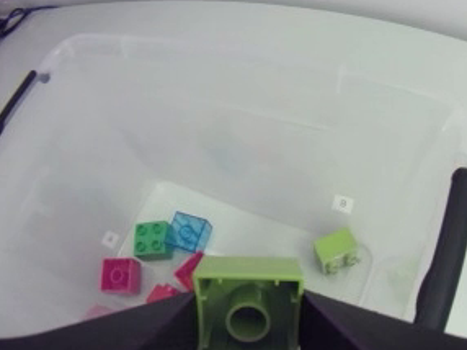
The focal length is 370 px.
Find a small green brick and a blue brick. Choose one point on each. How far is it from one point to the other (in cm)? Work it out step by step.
Small green brick: at (337, 247), depth ~ 27.8 cm
Blue brick: at (186, 233), depth ~ 33.4 cm
Gap in the image plane ~ 12.4 cm
Depth gap = 33.4 - 27.8 = 5.6 cm
Distance = sqrt(gap in the image plane**2 + depth gap**2) = sqrt(12.4**2 + 5.6**2) = 13.6 cm
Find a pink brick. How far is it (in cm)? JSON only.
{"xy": [120, 273], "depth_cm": 32.1}
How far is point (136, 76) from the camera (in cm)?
23.8
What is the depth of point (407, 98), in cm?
16.2
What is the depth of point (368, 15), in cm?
43.6
